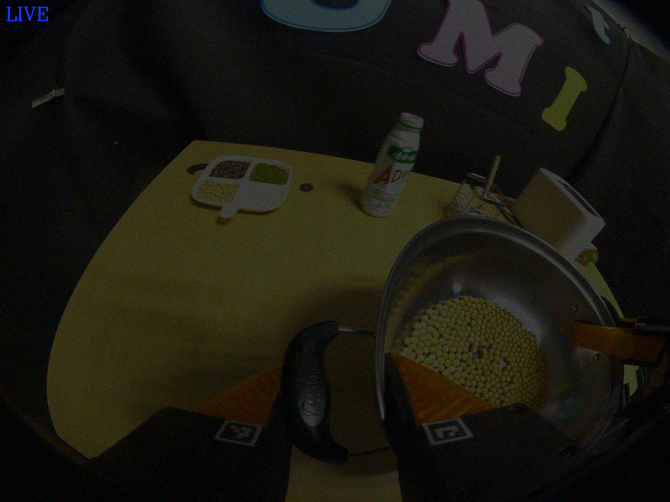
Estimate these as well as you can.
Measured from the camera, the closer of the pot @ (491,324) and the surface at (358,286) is the pot @ (491,324).
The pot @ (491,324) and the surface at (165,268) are 37.7 centimeters apart.
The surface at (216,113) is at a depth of 50.2 centimeters.
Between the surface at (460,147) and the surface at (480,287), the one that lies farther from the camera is the surface at (460,147).
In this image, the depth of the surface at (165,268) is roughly 28.6 centimeters.
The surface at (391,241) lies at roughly 43.2 centimeters from the camera.
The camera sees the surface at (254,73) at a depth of 45.7 centimeters.
